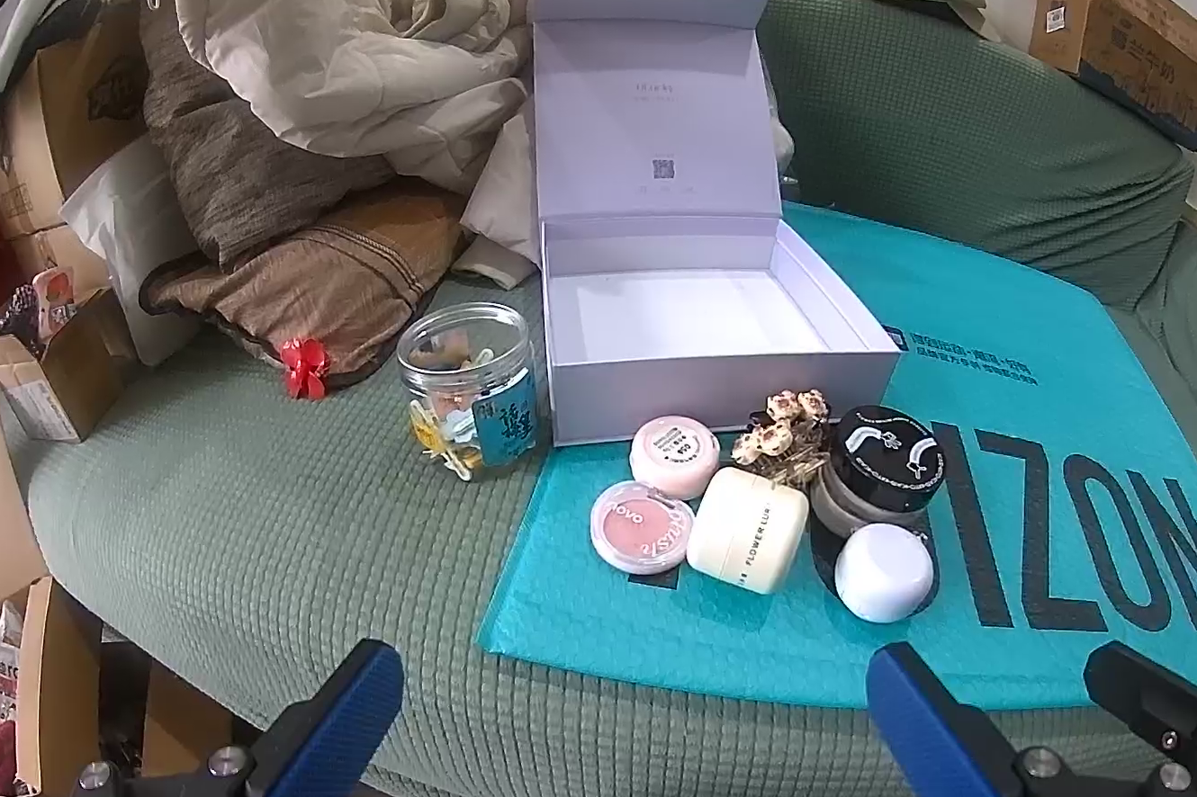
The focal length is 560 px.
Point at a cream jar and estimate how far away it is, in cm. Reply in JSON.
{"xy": [751, 520], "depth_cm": 23.5}
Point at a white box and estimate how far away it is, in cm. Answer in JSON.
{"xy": [687, 300], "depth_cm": 43.9}
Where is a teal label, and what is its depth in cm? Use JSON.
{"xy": [507, 423], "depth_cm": 29.3}
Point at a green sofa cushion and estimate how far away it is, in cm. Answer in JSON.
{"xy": [926, 126], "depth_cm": 53.9}
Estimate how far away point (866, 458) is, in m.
0.262
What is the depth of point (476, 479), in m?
0.315
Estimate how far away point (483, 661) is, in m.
0.244
